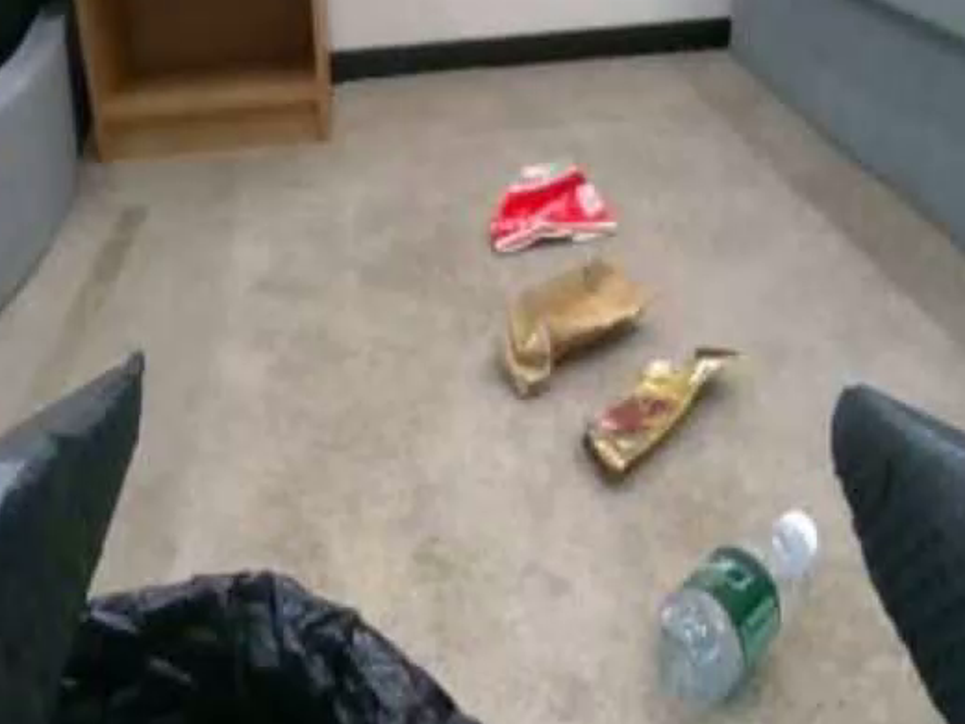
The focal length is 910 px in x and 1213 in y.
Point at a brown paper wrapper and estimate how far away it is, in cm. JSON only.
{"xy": [586, 306], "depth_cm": 95.1}
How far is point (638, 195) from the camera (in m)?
1.286
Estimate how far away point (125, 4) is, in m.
1.636
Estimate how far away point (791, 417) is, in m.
0.856
